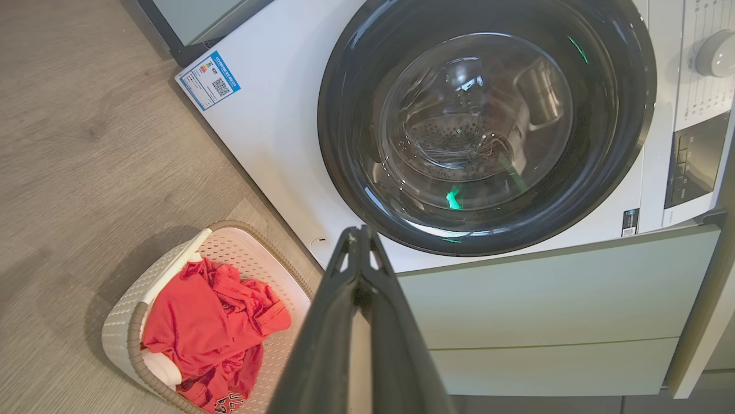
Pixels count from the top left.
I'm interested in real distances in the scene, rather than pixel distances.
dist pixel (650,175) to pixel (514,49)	29.3 cm
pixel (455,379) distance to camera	110.2 cm
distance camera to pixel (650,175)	41.4 cm
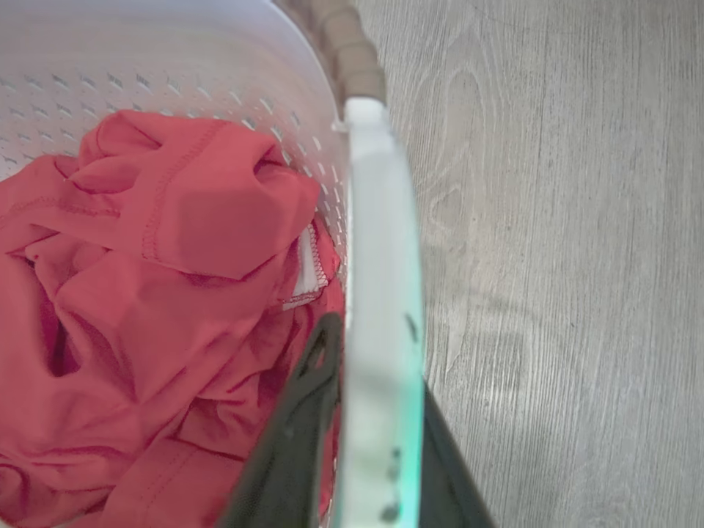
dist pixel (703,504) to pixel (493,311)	23.7 cm
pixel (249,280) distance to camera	14.5 cm
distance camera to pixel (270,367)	16.3 cm
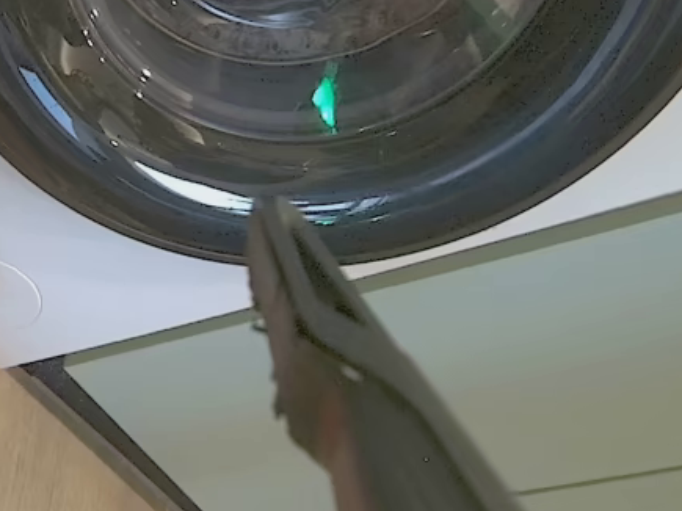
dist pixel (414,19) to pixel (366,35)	3.0 cm
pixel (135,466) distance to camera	101.4 cm
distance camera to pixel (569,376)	82.0 cm
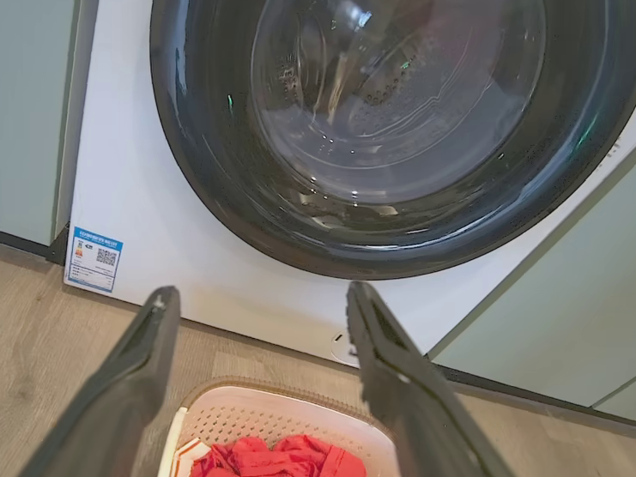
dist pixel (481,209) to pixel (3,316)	65.2 cm
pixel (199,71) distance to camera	40.9 cm
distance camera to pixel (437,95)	47.3 cm
